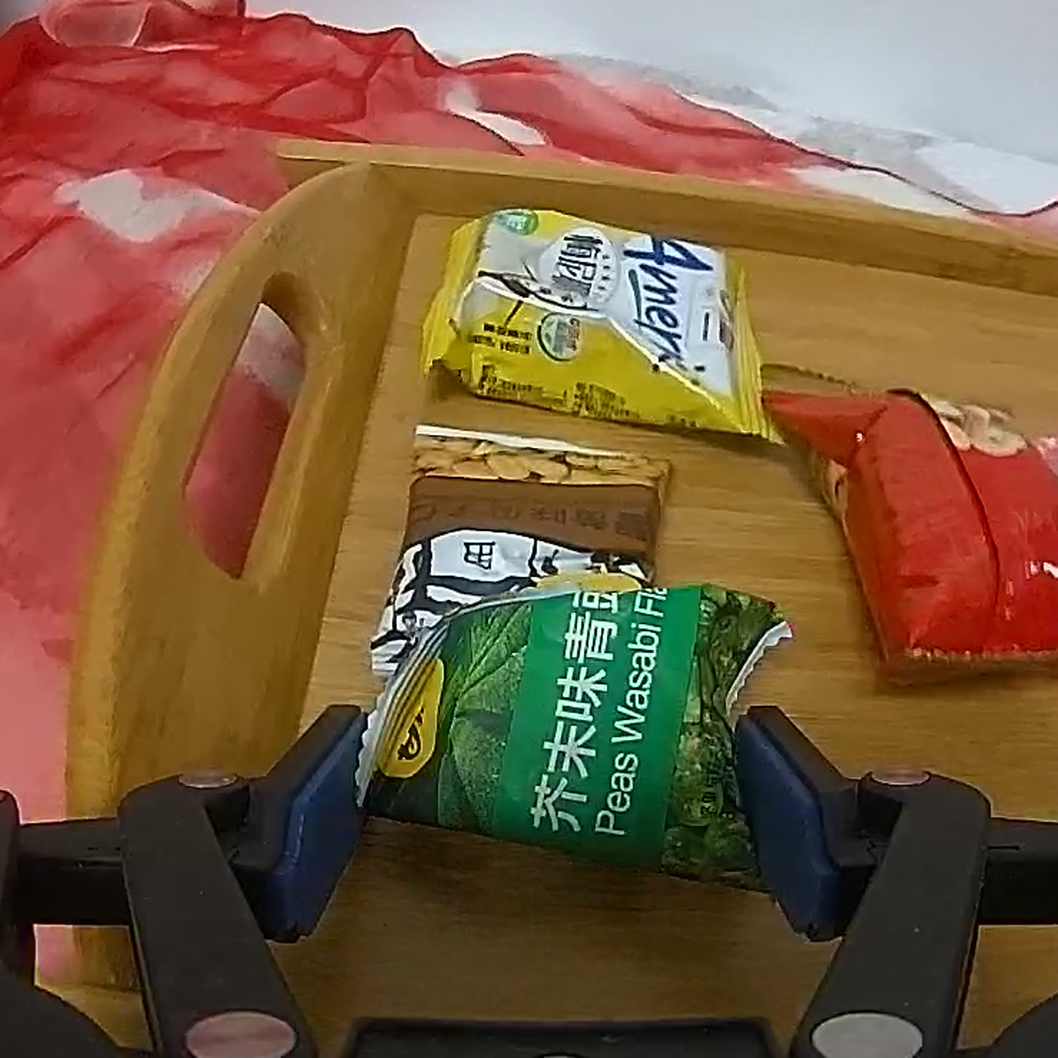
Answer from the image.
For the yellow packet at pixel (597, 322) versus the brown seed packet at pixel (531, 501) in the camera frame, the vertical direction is up.
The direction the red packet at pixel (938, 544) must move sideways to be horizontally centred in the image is left.
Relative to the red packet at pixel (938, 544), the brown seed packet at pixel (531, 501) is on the left in the image.
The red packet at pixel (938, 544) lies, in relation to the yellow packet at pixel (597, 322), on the right side of it in the image.
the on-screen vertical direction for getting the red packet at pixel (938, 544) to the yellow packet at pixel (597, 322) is up
